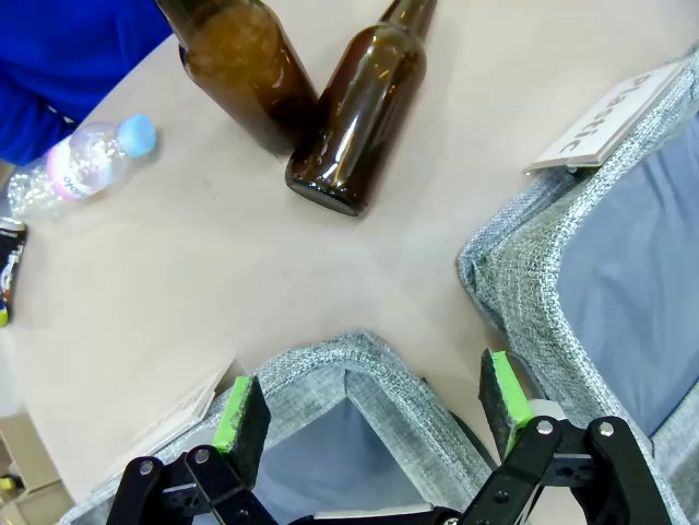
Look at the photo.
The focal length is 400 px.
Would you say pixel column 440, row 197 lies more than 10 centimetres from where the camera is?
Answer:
Yes
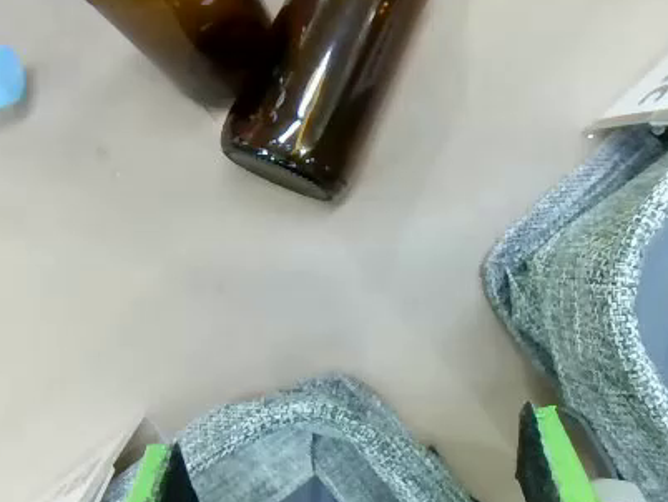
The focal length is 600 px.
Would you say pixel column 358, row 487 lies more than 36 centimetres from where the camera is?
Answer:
No
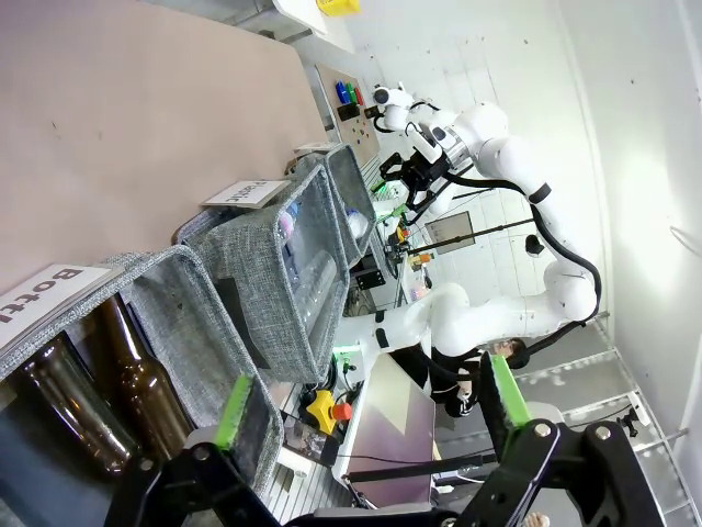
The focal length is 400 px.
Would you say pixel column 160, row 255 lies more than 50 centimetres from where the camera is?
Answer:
No
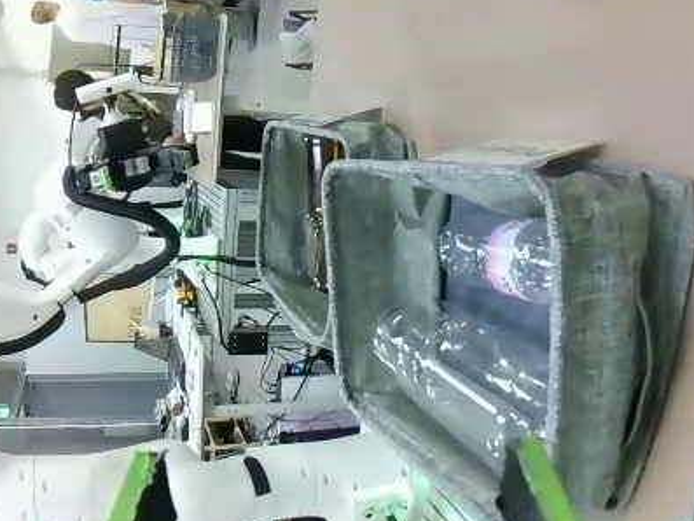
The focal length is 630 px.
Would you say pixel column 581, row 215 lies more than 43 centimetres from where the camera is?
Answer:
No
